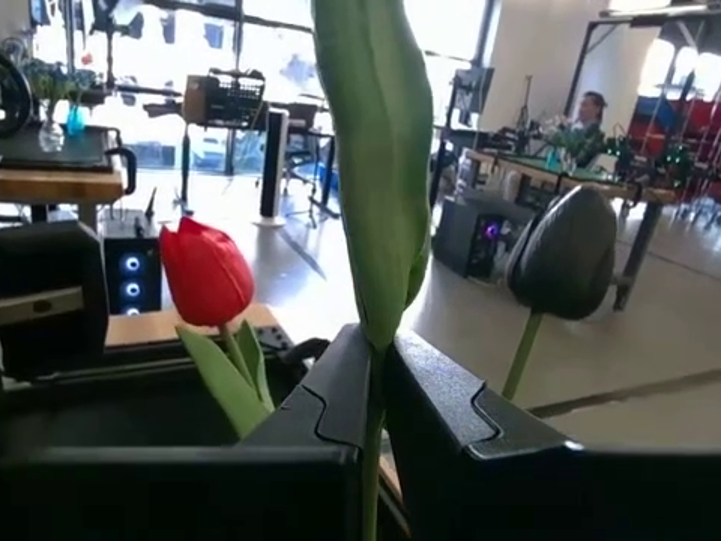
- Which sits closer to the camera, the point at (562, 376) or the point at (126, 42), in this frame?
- the point at (562, 376)
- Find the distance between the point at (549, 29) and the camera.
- I'd say 3.99 meters.
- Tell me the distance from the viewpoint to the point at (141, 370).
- Roughly 0.55 meters from the viewpoint.
